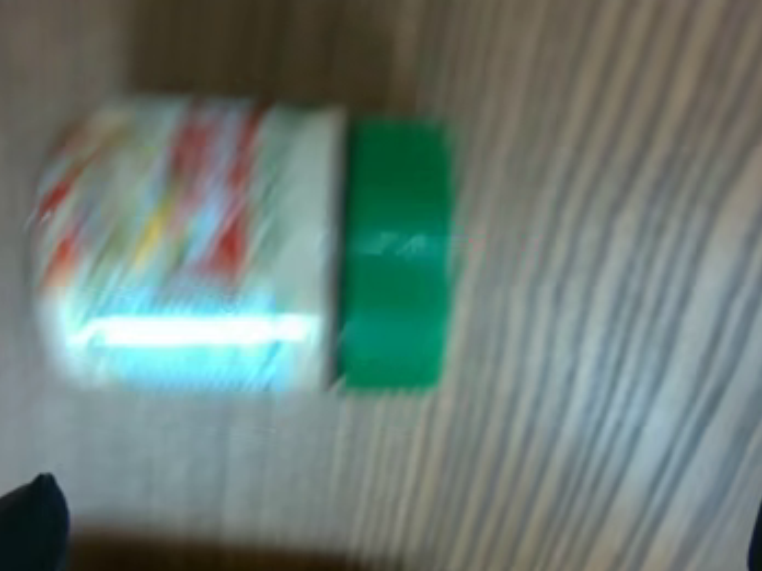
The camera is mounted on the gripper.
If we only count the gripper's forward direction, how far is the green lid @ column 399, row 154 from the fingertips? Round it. 9 centimeters
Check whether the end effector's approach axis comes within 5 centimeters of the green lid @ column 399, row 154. yes
